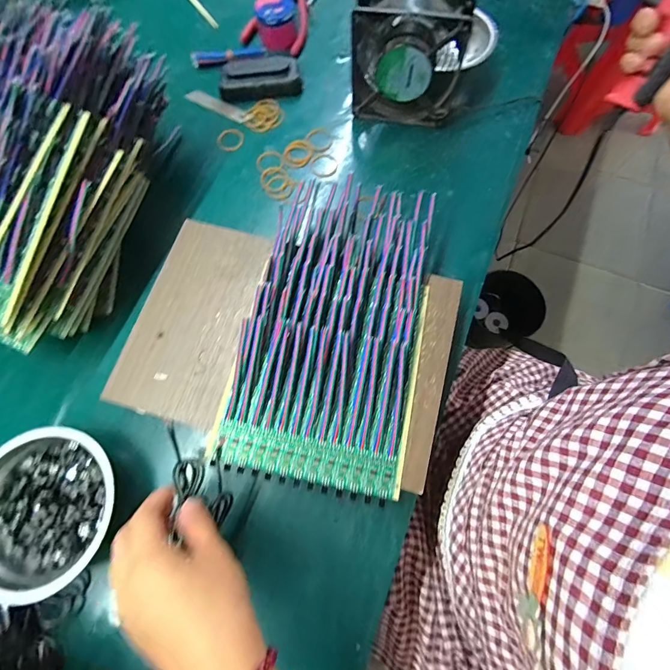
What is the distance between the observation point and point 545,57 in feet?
1.540

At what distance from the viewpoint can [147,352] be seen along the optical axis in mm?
337

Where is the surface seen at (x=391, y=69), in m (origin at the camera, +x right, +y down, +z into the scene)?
(0.062, -0.293, 0.389)

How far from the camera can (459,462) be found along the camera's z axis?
0.395 metres

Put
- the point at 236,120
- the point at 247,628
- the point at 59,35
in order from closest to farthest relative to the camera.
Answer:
the point at 247,628 < the point at 59,35 < the point at 236,120

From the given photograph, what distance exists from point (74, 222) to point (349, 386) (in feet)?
0.950

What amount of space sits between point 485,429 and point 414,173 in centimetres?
31.4

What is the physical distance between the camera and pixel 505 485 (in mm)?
277

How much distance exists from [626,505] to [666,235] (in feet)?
4.199

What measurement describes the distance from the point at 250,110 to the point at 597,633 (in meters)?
0.576

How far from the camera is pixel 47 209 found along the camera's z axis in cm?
30.4

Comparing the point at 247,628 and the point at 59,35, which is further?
the point at 59,35

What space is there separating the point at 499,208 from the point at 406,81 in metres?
0.178

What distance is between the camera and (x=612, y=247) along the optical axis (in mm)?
1126

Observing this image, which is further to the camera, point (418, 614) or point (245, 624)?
point (418, 614)

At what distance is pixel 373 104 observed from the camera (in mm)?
442

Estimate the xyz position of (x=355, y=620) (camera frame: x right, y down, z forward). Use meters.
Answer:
(0.017, 0.230, 0.285)

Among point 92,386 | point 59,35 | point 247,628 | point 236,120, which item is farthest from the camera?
point 236,120

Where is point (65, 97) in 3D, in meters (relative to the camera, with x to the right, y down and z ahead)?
(-0.227, -0.201, 0.298)

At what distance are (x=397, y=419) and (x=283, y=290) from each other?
0.517 feet

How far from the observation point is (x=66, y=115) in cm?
30.1

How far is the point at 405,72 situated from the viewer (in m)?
0.389

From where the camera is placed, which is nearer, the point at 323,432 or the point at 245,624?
the point at 245,624
